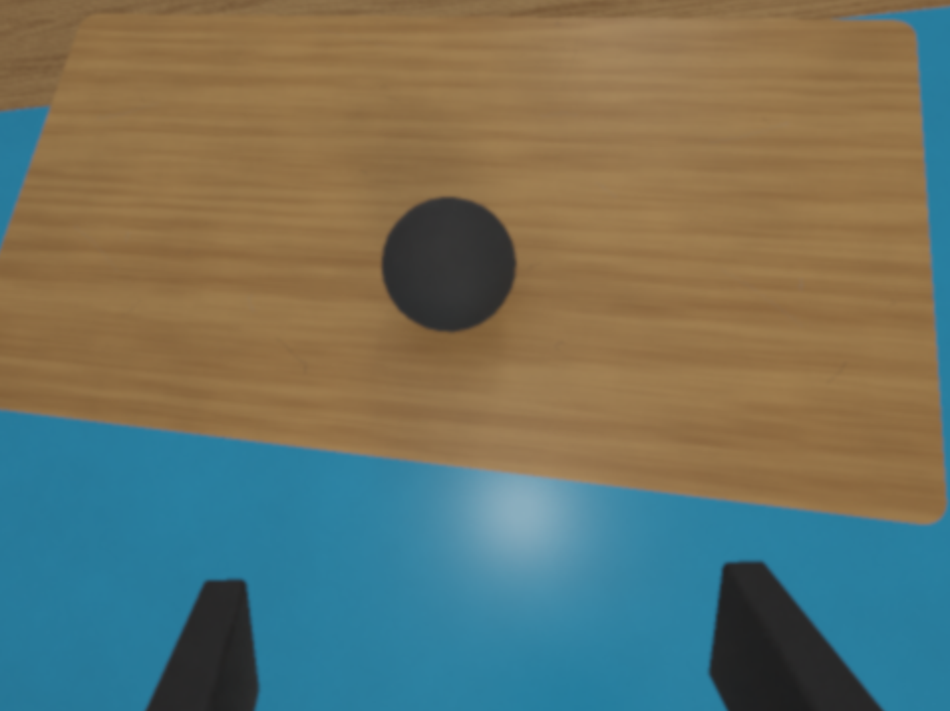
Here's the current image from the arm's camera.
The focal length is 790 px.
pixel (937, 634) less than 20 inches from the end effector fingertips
yes

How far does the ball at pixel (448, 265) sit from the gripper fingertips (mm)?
254 millimeters

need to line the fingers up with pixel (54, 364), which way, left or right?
left

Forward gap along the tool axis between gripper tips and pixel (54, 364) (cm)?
32.4 centimeters

